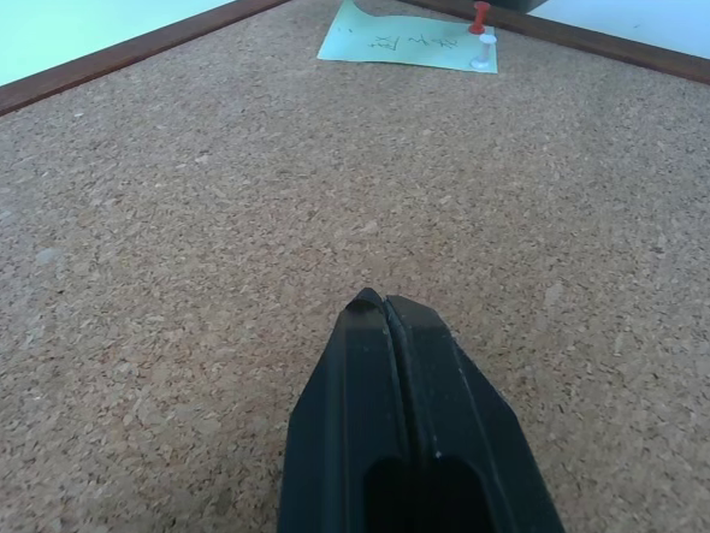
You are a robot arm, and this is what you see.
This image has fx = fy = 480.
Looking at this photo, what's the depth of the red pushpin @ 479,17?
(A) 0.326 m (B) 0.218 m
(B) 0.218 m
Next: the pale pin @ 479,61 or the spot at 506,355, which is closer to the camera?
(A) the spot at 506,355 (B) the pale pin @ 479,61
(A) the spot at 506,355
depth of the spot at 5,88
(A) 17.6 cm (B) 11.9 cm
(A) 17.6 cm
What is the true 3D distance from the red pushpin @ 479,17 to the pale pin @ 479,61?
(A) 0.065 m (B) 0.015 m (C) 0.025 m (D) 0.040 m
(D) 0.040 m
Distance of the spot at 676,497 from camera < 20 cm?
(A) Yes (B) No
(A) Yes
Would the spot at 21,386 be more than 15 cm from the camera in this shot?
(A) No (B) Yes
(A) No
